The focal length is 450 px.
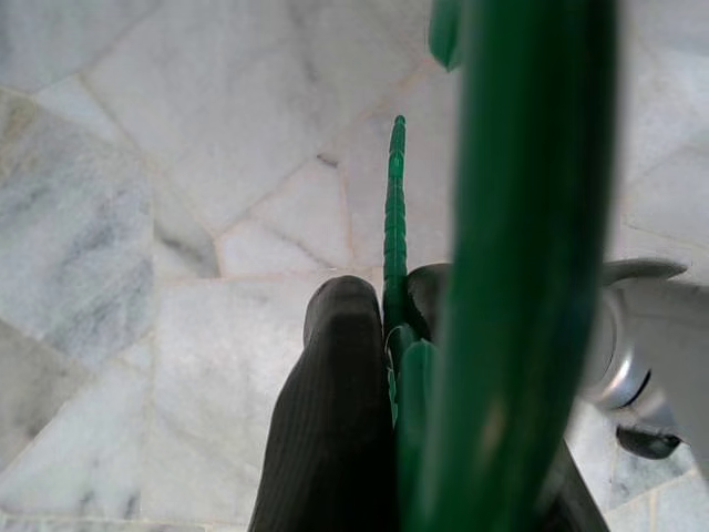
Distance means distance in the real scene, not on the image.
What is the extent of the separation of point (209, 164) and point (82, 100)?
8.51 inches

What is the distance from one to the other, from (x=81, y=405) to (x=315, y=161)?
0.53 m

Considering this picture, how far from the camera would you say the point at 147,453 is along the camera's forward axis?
0.70 m

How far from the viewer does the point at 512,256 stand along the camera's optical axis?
0.12 meters

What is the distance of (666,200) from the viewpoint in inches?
24.17

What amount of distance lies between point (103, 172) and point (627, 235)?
76.2 cm

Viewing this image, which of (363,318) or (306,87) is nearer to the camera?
(363,318)

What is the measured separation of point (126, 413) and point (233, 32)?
59.5 cm

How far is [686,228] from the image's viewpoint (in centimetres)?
61.5

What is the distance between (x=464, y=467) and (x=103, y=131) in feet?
2.47

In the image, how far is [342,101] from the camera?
2.076ft

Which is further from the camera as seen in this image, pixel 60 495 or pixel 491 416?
pixel 60 495

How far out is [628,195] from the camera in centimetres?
61.7

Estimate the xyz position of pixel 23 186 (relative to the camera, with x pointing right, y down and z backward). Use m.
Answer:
(-0.513, -0.123, -0.681)

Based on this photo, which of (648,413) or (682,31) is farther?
(682,31)

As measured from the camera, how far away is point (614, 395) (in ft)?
0.93

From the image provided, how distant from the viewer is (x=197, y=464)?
0.70 m

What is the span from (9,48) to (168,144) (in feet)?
0.91

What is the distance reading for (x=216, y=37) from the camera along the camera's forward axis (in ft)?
2.10

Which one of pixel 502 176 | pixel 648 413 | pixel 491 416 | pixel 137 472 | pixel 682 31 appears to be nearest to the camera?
pixel 491 416

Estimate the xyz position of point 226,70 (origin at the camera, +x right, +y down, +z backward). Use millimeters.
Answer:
(-193, -283, -643)

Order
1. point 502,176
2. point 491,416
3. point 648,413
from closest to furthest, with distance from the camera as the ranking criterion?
point 491,416, point 502,176, point 648,413

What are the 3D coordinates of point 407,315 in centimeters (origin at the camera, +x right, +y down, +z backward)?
(1.1, 1.2, -10.9)
